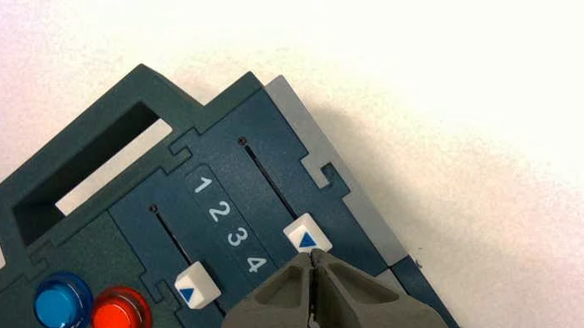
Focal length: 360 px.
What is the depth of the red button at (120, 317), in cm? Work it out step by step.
Real size ≈ 2.8 cm
Endpoints: (92, 317), (151, 317)
Apparent size = 151 - 92 = 59 px
Depth = focal length · real size / apparent size = 360 · 2.8 / 59 = 17.1 cm
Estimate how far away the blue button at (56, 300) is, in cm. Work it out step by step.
Real size ≈ 2.7 cm
Endpoints: (35, 297), (91, 307)
Apparent size = √((91 - 35)² + (307 - 297)²) = 57 px
Depth = focal length · real size / apparent size = 360 · 2.7 / 57 = 17.1 cm
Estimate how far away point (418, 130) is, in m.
0.236
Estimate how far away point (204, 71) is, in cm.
25.9
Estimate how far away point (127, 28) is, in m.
0.267
